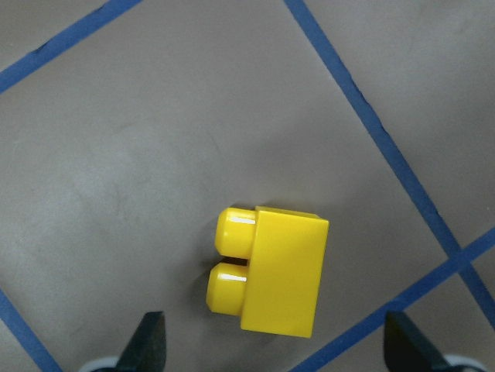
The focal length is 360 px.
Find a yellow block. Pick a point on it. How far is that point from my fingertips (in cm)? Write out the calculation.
Where the fingertips would meet: pixel (277, 316), depth ≈ 16.0 cm
Yellow block: pixel (272, 292), depth ≈ 18.5 cm
Forward = object depth − fingertip depth = 18.5 − 16.0 = 2.5 cm
Right of the fingertips ≈ -0.1 cm
Down from the fingertips ≈ -0.4 cm
Straight-line distance = √(forward² + right² + down²) = √(2.5² + (-0.1)² + (-0.4)²) = 2.5 cm
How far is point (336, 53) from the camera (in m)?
0.21
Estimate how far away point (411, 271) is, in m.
0.22
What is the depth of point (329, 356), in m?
0.22
